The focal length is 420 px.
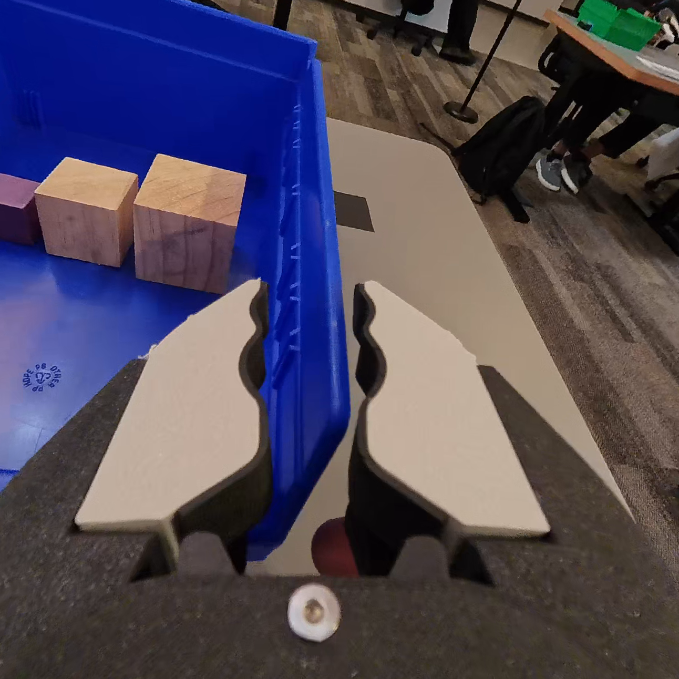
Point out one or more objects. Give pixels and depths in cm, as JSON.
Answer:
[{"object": "blue bin", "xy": [134, 45], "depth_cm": 26.0}, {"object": "purple cube", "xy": [6, 206], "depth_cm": 20.3}, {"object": "grey table", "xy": [434, 253], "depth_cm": 34.7}, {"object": "larger wooden cube", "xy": [186, 220], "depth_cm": 20.4}]

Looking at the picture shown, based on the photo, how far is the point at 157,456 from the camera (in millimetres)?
70

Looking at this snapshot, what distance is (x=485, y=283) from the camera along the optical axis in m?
0.341

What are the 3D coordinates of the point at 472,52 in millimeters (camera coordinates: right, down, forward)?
(1218, -2659, 3873)

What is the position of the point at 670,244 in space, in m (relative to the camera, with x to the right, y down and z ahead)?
(1.803, -0.534, 2.425)

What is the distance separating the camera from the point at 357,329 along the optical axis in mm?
122

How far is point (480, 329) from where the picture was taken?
0.305 metres

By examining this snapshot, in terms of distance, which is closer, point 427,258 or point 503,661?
point 503,661

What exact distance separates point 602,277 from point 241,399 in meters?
2.258

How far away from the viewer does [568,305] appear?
1.738 metres

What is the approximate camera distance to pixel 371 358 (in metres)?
0.099

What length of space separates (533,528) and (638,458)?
1.551 m

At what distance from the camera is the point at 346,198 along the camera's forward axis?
14.10 inches

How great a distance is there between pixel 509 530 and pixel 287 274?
0.134m

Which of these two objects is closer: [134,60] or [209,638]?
[209,638]

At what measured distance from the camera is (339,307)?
0.414 feet

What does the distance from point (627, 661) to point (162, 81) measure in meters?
0.349
